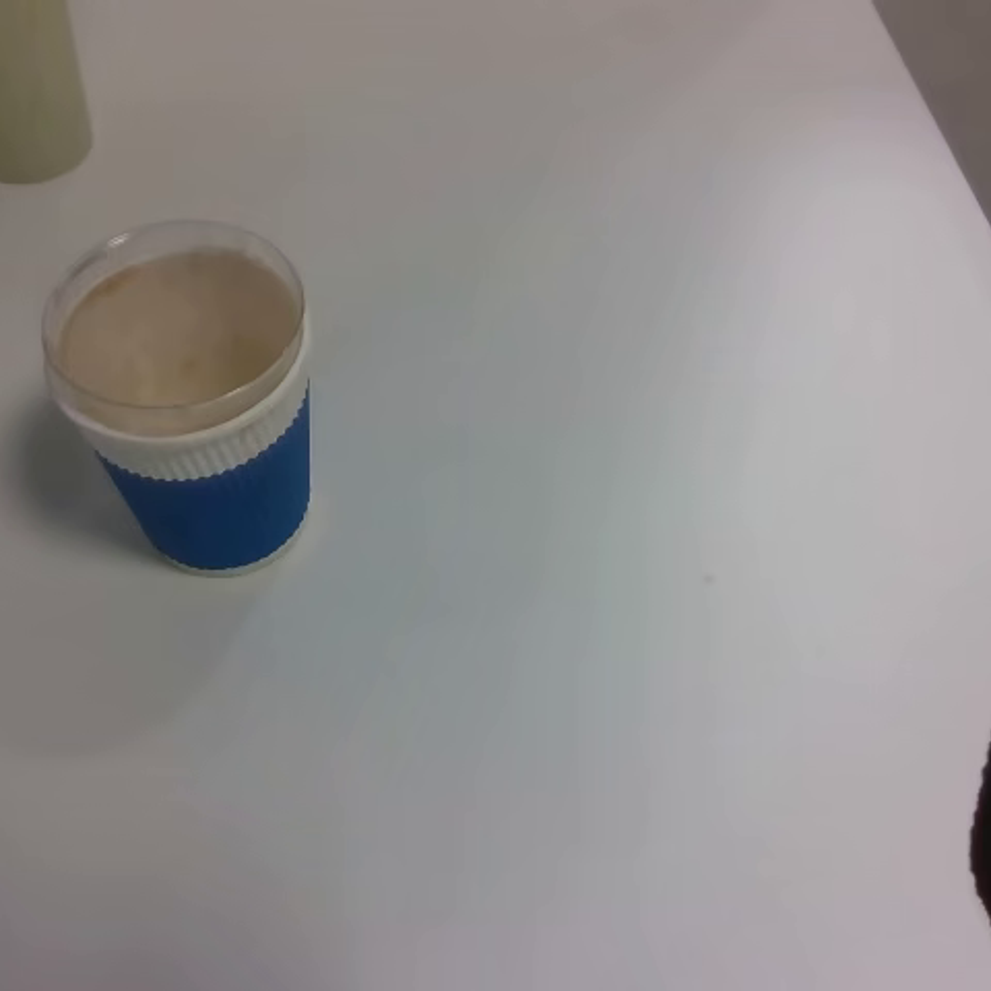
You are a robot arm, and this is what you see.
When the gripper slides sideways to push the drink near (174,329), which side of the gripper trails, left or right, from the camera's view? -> Right.
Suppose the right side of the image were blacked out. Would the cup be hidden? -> No.
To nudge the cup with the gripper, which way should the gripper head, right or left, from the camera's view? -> Left.
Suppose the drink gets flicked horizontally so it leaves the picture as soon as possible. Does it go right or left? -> Left.
